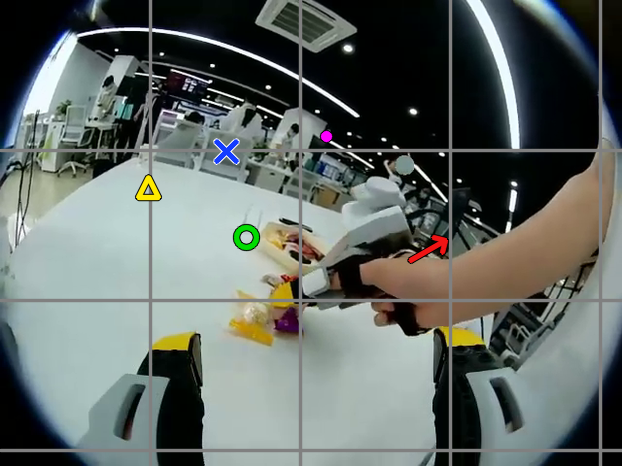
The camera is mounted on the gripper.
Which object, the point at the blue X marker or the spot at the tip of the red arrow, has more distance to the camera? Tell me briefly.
Looks like the spot at the tip of the red arrow.
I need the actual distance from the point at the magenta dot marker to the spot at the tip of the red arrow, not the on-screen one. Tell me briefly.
4895 mm or so.
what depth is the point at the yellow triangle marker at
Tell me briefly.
Looks like 439 mm.
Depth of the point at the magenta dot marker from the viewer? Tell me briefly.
5597 mm or so.
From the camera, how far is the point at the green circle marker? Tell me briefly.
455 mm or so.
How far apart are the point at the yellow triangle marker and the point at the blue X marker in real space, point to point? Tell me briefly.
That's roughly 1358 mm.
